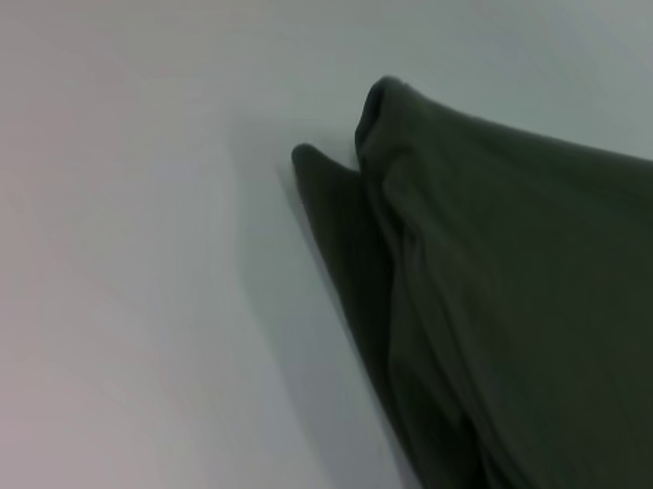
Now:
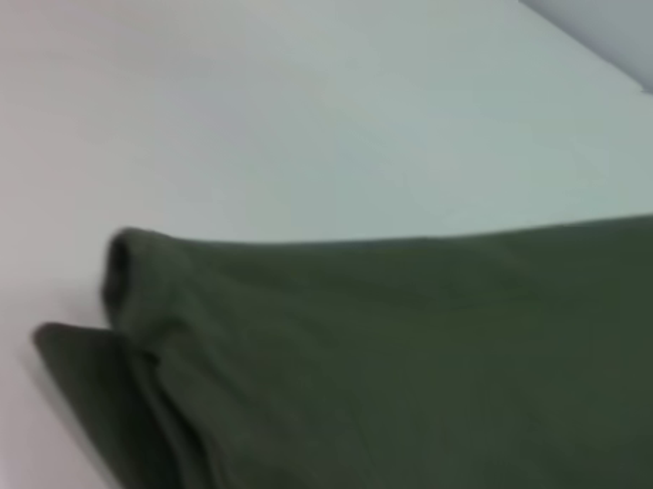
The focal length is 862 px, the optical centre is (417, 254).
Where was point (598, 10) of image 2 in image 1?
out of view
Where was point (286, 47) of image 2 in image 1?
out of view
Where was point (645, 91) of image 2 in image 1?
out of view
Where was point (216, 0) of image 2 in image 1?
[587, 14]
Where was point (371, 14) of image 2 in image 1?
out of view
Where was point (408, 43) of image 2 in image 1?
out of view
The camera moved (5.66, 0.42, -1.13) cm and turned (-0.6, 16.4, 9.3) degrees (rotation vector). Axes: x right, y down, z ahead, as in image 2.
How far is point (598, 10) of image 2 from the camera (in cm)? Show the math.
Match in image 1: out of view, so can't triangulate
Depth ≈ 97.7 cm
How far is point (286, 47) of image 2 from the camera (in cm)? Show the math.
Match in image 1: out of view, so can't triangulate
Depth ≈ 59.1 cm
